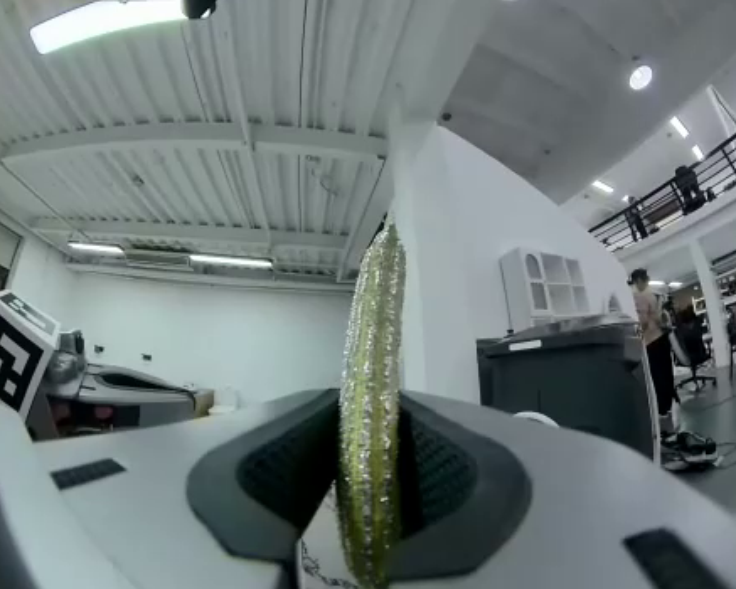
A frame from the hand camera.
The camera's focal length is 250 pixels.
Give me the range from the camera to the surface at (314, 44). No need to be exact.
About 41 in from the camera.
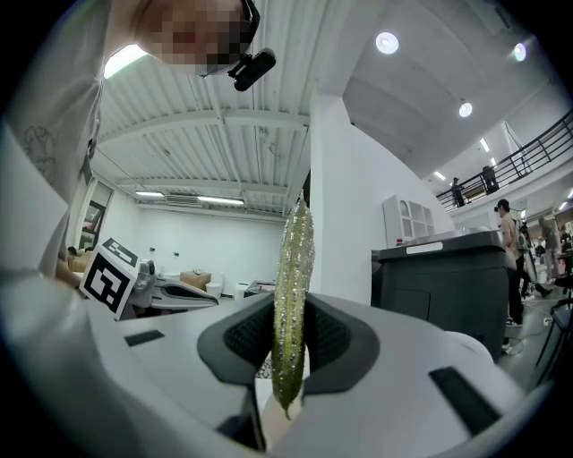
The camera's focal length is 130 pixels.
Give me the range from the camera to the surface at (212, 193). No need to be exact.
About 130 in from the camera.
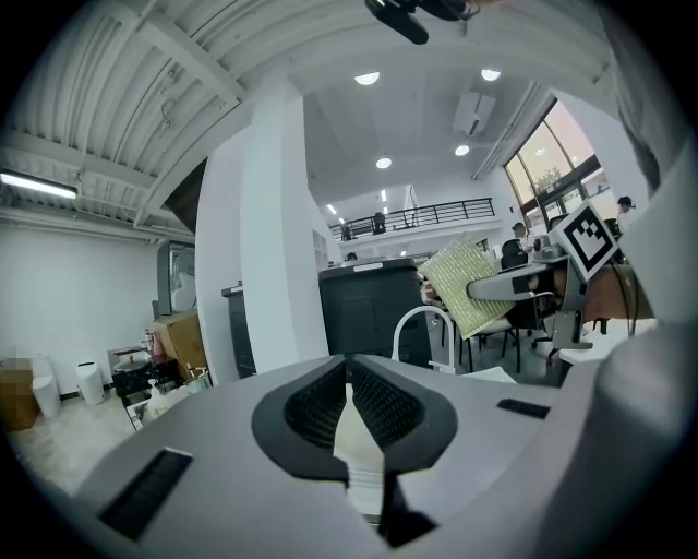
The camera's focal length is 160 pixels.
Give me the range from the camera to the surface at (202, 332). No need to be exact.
About 39 in from the camera.
